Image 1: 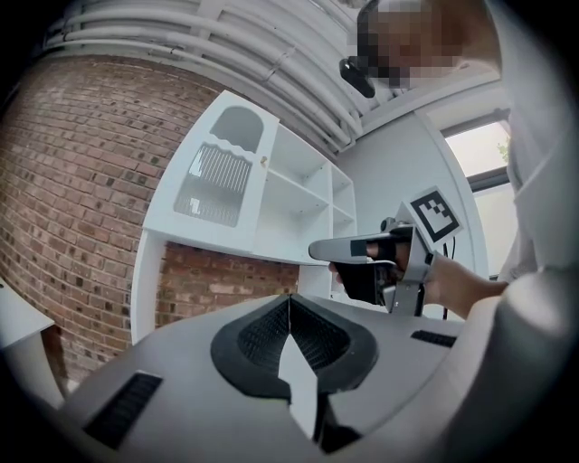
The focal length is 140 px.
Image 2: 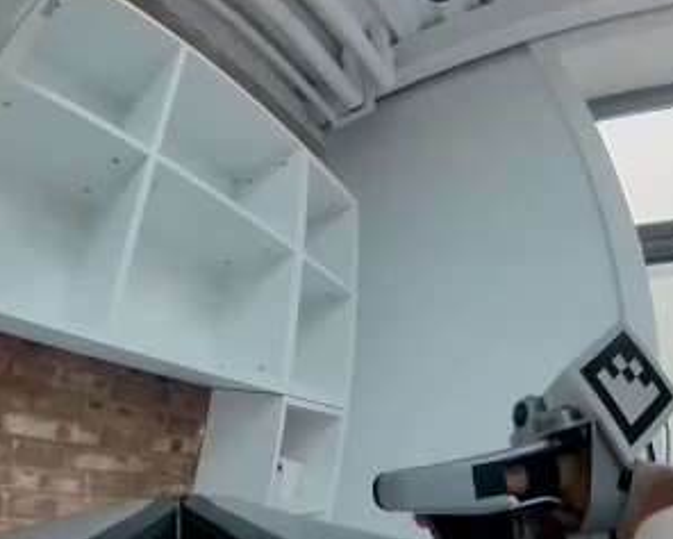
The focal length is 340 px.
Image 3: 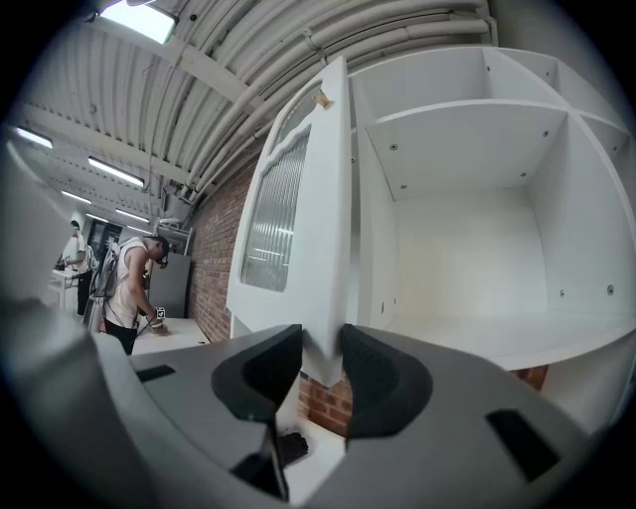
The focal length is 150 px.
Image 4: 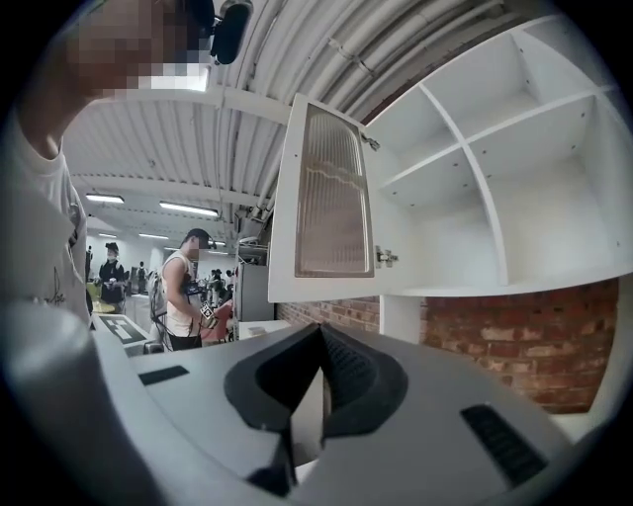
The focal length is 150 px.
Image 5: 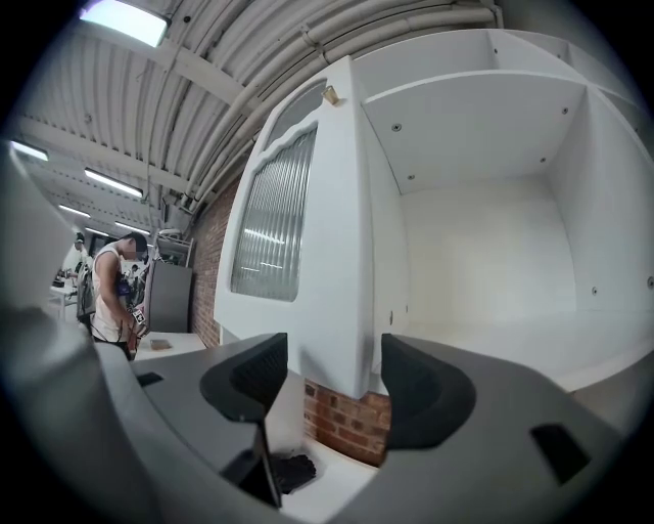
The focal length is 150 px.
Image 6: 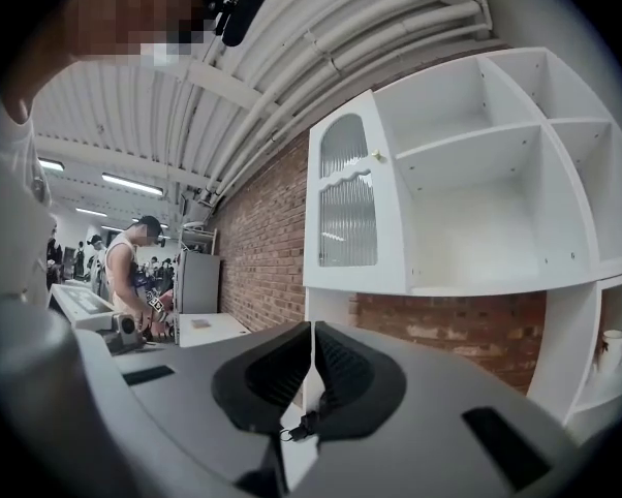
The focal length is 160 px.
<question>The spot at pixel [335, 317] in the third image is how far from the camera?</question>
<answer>~10.5 centimeters</answer>
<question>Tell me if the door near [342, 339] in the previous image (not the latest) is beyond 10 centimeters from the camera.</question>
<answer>No</answer>
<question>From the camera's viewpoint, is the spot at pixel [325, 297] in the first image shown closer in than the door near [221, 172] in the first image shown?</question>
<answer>No</answer>
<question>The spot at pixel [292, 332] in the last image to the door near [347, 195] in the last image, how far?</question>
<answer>~38.8 centimeters</answer>
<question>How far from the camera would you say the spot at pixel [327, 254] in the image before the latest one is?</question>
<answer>~10.9 centimeters</answer>
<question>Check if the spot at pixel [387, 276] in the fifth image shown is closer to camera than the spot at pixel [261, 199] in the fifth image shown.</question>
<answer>Yes</answer>
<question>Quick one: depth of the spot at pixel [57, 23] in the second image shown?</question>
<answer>~49.4 centimeters</answer>
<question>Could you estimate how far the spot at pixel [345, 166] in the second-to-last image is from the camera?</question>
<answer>~11.7 centimeters</answer>
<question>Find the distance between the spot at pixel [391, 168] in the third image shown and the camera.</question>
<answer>~28.1 centimeters</answer>
